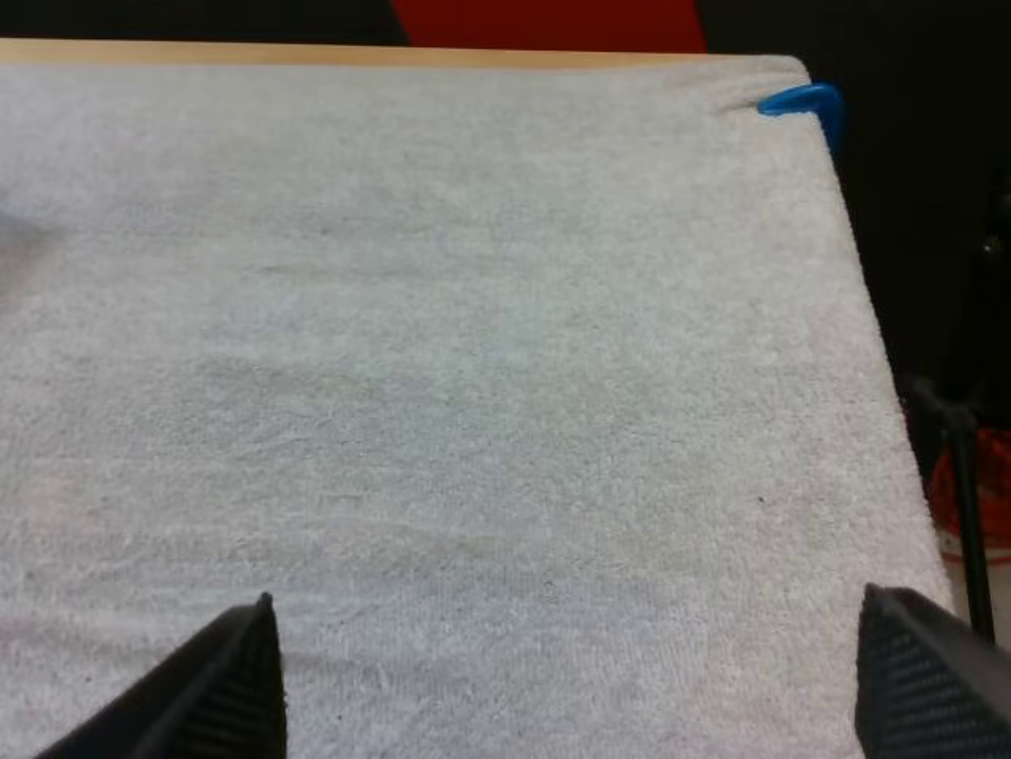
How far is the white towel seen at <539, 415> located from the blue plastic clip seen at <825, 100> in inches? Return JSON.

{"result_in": 13.2}

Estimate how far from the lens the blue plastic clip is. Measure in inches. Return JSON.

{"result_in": 24.9}

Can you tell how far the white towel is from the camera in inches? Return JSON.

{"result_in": 17.5}

